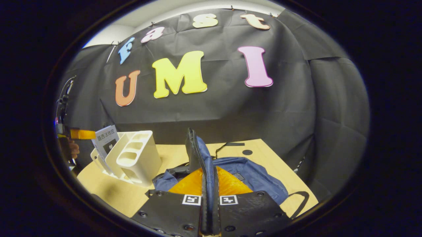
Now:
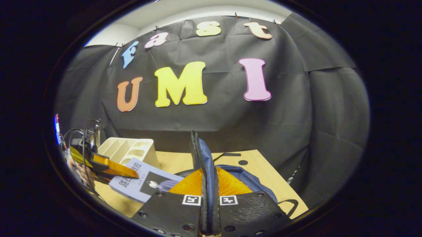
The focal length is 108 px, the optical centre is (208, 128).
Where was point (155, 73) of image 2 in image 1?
[153, 65]
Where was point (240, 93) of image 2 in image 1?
[240, 80]
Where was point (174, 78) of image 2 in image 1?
[172, 68]
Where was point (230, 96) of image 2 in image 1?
[230, 83]
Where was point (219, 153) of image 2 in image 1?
[221, 143]
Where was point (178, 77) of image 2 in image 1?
[176, 67]
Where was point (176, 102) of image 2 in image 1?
[175, 92]
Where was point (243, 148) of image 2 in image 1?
[247, 137]
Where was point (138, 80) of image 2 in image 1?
[136, 73]
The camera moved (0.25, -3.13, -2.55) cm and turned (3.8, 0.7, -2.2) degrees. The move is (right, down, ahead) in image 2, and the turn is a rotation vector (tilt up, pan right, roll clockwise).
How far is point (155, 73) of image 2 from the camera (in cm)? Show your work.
Same point in image 1: (153, 65)
Lens distortion: too large to triangulate
Depth: about 60.9 cm
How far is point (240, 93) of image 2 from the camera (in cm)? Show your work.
Same point in image 1: (240, 80)
Lens distortion: too large to triangulate
Depth: about 55.2 cm
